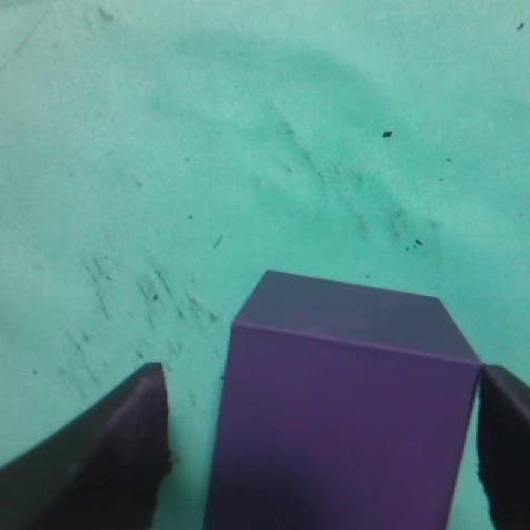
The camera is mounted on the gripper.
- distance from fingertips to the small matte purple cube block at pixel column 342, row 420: 0.014 meters
